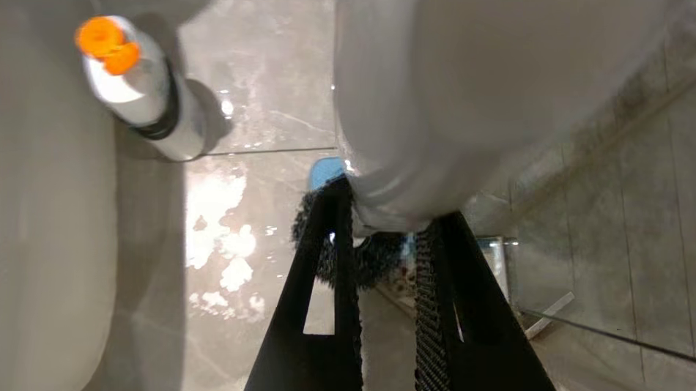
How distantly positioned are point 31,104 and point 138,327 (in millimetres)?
295

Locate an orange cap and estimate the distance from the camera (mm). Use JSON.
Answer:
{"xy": [100, 37], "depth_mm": 350}

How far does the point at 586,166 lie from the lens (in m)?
0.665

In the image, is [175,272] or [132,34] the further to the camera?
[175,272]

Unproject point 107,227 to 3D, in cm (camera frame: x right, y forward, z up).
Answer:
(-29.2, 55.7, -3.9)

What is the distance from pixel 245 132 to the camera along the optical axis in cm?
61.7

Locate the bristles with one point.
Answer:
[371,256]

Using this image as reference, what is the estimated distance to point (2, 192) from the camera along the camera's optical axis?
1.063 feet

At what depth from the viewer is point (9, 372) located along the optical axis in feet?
1.153

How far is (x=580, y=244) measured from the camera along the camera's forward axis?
64.0 cm

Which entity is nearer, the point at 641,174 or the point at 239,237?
the point at 239,237

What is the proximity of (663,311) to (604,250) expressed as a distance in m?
0.124

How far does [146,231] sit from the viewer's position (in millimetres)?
586

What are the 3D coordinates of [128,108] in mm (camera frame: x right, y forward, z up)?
(-187, 396, 73)

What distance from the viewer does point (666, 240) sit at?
0.666 metres

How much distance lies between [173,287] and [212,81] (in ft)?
0.882

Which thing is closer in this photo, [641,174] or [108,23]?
[108,23]

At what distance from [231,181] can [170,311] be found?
18.1 cm

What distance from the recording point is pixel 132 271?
0.579 m
